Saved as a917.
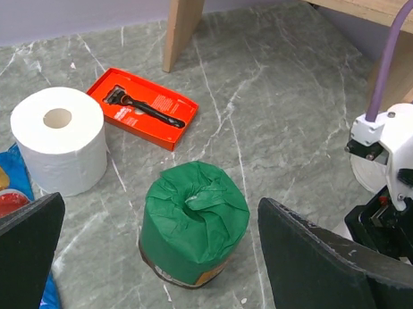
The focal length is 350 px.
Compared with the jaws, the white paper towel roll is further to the left in the image.
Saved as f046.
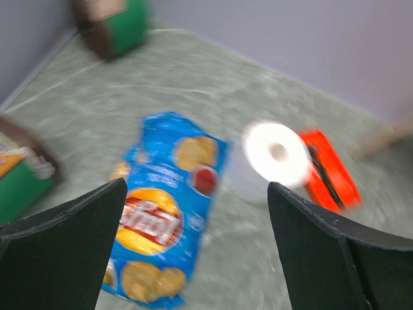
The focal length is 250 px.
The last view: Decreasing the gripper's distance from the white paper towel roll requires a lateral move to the right.
